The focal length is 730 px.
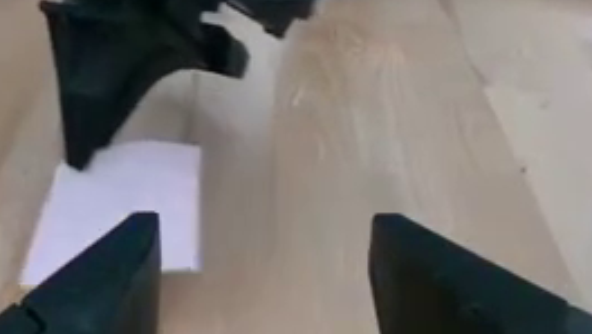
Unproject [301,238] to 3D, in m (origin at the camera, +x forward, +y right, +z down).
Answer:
(0.351, 0.001, 0.034)

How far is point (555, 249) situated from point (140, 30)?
22.9 cm

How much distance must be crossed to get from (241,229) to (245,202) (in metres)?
0.02

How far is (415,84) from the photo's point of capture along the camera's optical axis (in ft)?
1.62

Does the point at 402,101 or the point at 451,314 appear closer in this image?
the point at 451,314

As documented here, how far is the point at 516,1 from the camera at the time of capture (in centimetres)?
64.2

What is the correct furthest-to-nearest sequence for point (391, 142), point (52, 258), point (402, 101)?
point (402, 101), point (391, 142), point (52, 258)

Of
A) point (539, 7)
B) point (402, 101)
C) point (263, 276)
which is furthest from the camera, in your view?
point (539, 7)

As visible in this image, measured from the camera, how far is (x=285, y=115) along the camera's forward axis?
1.423 ft

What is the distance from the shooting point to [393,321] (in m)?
0.10

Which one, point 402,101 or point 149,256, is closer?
point 149,256

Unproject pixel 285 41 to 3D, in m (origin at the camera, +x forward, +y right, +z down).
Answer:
(0.512, -0.009, -0.089)

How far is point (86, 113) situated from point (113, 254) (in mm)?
257

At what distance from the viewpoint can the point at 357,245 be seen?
1.164 feet

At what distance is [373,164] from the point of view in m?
0.41

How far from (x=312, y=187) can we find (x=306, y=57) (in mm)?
142

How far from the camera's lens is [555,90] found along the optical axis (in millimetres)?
518

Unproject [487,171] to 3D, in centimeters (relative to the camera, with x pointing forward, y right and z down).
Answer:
(42.6, 10.5, 0.2)

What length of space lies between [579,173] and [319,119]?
0.493 feet

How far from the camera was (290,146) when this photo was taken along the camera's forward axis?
409mm

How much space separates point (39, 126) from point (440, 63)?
282 millimetres

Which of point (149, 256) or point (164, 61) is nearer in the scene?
point (149, 256)

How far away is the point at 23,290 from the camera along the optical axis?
0.29 metres
